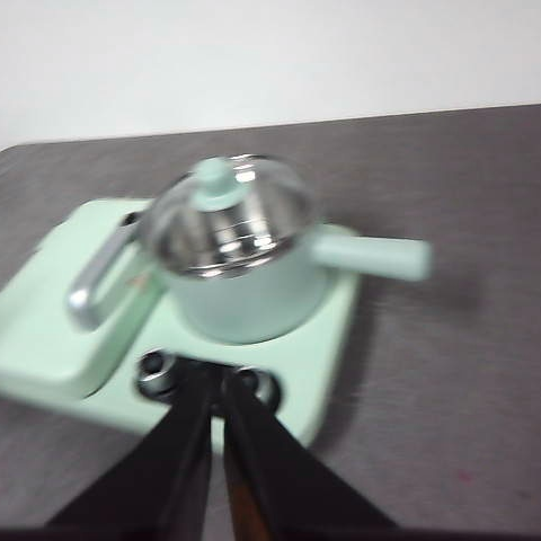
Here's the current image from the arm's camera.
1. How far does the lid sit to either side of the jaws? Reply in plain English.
That's 1.9 cm right.
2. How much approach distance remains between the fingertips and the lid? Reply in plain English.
It's 31.8 cm.
